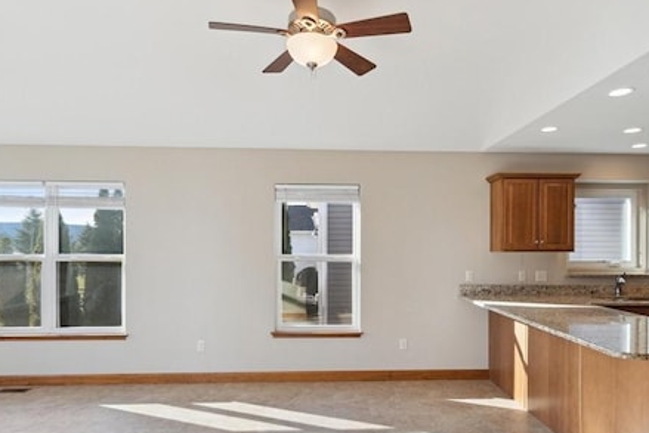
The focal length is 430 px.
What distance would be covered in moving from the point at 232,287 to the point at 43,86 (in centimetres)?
236

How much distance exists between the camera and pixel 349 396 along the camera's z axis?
3877 mm

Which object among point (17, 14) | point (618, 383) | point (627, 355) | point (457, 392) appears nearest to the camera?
point (627, 355)

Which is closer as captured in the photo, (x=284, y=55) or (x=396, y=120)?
(x=284, y=55)

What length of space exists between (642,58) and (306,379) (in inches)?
147

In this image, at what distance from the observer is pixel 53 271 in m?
4.54

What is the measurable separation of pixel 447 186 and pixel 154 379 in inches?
142

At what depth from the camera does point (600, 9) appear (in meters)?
2.49

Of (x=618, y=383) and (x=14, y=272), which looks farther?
(x=14, y=272)

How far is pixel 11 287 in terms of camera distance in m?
4.54

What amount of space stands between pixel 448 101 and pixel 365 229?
1503 millimetres

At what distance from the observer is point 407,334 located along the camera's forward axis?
4.45 metres

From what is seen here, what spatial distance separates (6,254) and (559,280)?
5.78 m

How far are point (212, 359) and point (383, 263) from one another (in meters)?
2.03

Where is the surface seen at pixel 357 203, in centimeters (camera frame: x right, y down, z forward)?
(35, -13, 460)

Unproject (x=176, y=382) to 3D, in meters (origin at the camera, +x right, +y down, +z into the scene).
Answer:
(-1.50, 1.69, 4.33)

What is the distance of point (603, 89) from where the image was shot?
280 cm

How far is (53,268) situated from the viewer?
4.54 meters

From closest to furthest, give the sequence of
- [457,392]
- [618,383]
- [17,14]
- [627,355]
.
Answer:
[627,355] → [618,383] → [17,14] → [457,392]

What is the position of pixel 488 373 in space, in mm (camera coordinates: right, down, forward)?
(1720, 1644, 4372)

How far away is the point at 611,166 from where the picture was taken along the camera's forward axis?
182 inches

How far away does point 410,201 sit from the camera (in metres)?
4.57

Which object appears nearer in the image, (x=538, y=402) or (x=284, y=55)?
(x=284, y=55)
